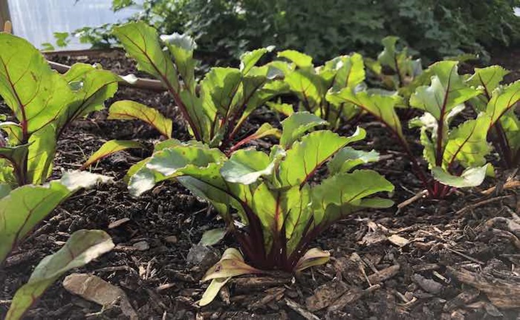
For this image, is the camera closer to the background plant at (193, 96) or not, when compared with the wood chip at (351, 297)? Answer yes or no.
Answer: no
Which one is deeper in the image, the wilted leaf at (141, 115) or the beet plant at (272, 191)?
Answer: wilted leaf
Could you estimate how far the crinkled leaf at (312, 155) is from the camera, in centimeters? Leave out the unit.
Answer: 67.8
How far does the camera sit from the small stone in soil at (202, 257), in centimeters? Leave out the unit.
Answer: 74.0
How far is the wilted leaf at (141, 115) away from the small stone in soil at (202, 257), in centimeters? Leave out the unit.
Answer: 23.7
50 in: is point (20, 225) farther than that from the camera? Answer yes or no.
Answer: no
